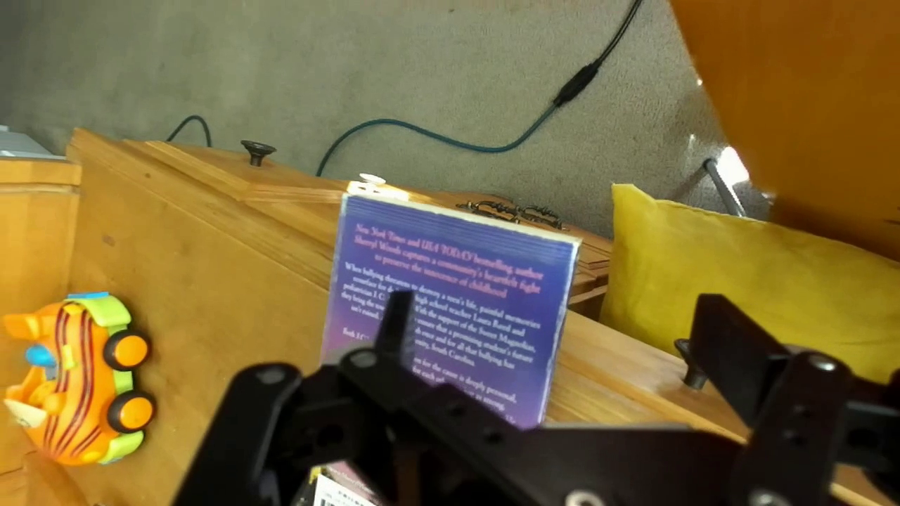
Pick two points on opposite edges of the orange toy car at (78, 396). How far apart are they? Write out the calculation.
Actual size: about 11.3 cm
Edge pixels: (69, 298), (85, 463)
Size in the image = sqrt((85 - 69)^2 + (463 - 298)^2) = 166 px
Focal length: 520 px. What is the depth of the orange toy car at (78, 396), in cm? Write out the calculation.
Depth = focal length * actual size / size in the image = 520 * 11.3 / 166 = 35.4 cm
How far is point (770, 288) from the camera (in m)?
0.401
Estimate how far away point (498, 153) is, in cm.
105.3
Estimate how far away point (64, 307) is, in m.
0.355
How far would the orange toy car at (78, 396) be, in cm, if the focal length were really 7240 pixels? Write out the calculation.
Depth = focal length * actual size / size in the image = 7240 * 11.3 / 166 = 492.8 cm
